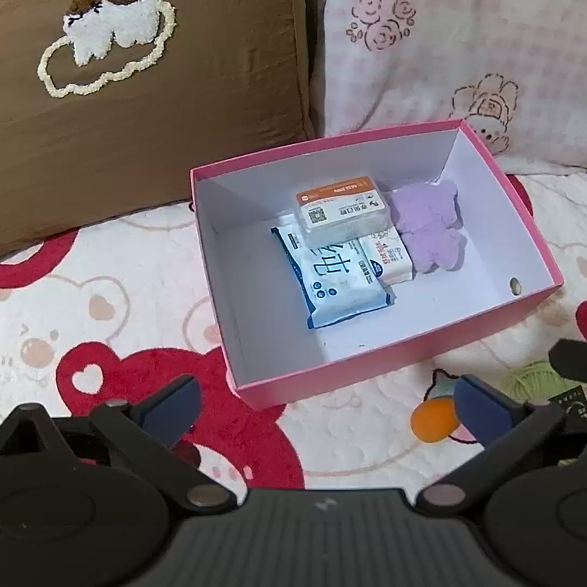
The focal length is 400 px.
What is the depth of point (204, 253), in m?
0.304
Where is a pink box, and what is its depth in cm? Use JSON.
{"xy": [279, 362], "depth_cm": 36.9}
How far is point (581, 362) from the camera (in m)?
0.132
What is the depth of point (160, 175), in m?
0.391
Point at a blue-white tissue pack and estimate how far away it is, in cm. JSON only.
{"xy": [339, 281], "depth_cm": 38.6}
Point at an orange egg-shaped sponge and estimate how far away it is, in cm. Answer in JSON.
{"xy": [434, 420], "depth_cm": 32.6}
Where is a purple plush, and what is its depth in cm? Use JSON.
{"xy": [422, 209], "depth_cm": 40.8}
